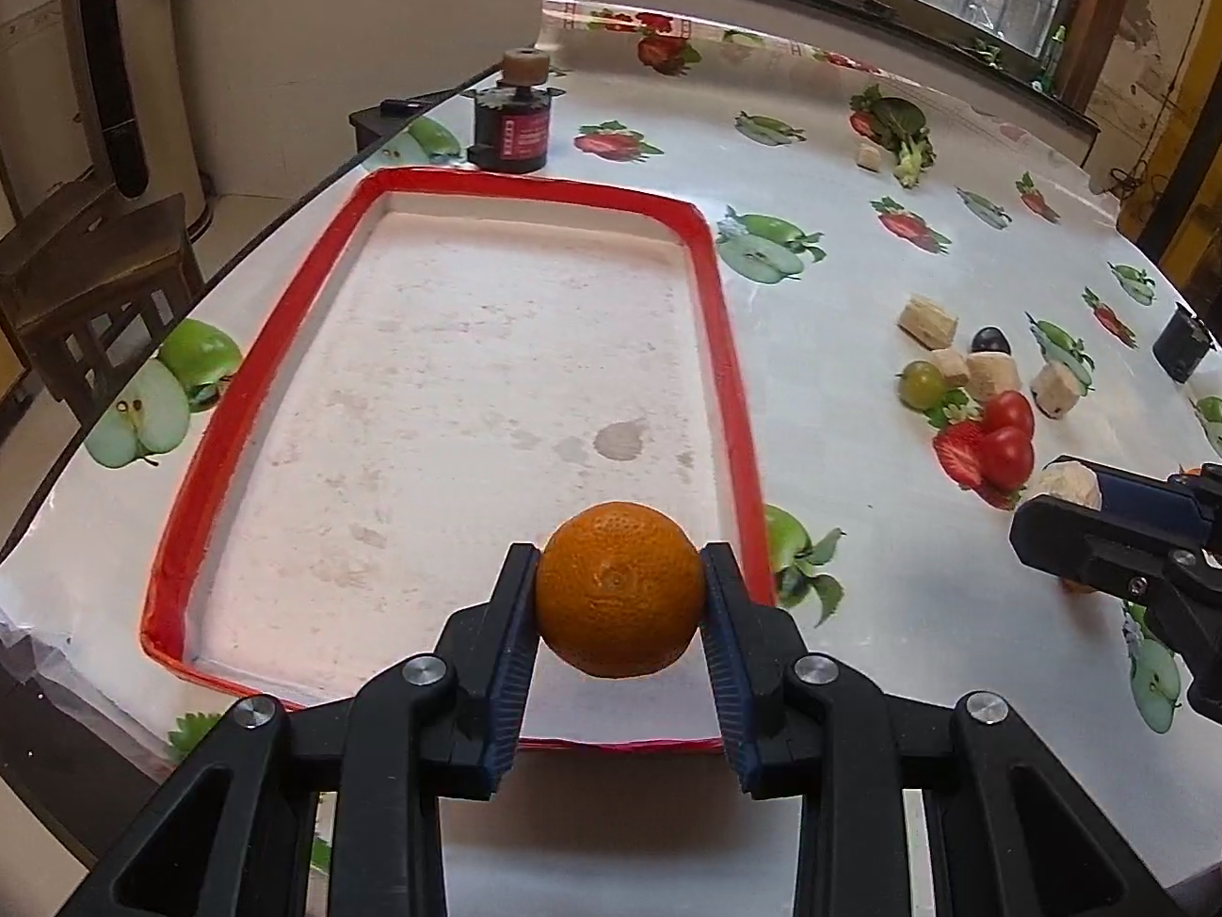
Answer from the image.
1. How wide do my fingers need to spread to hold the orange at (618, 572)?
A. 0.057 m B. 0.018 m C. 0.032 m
C. 0.032 m
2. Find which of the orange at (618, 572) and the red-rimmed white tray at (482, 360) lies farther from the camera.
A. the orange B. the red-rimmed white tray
B. the red-rimmed white tray
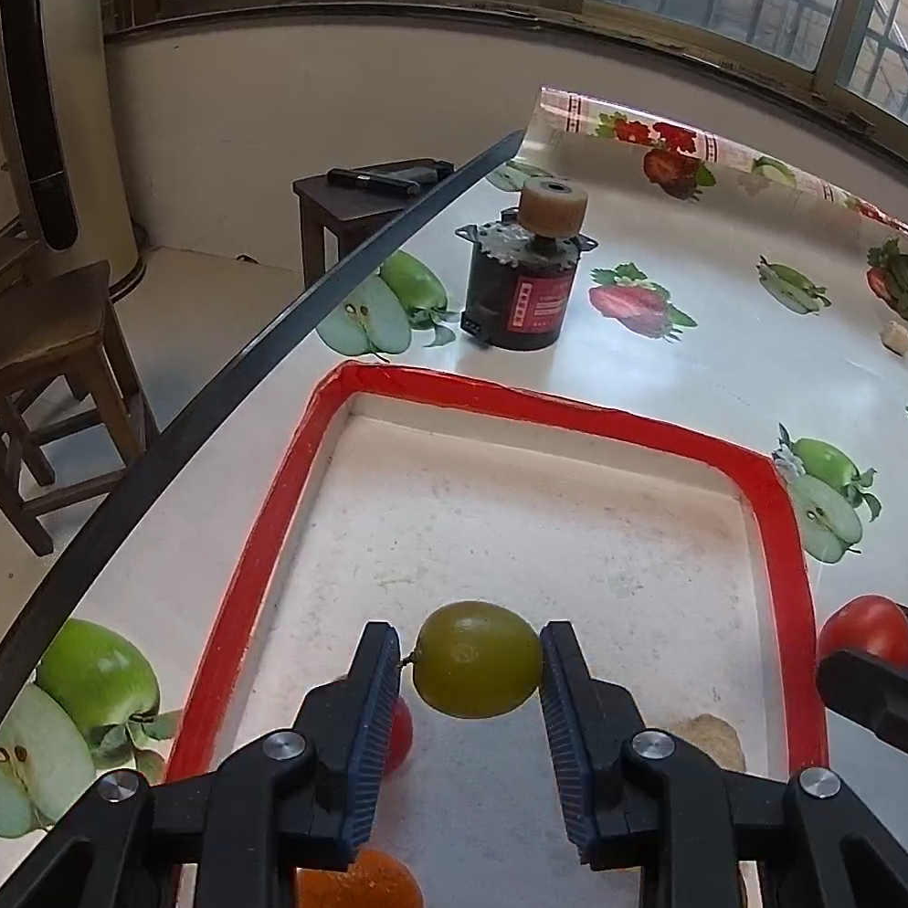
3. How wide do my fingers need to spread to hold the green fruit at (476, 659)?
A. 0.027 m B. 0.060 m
A. 0.027 m
